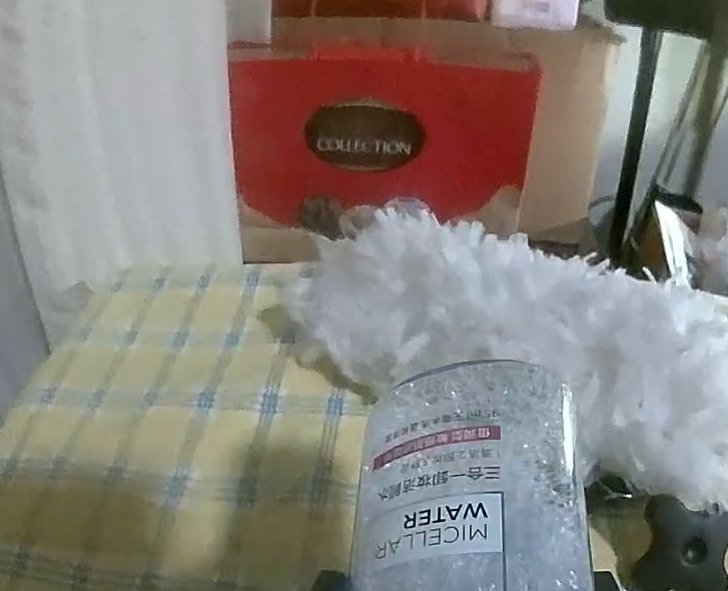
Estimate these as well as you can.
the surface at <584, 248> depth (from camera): 73.6 centimetres
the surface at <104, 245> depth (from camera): 40.6 centimetres
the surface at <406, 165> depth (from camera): 60.5 centimetres
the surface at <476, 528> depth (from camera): 9.6 centimetres
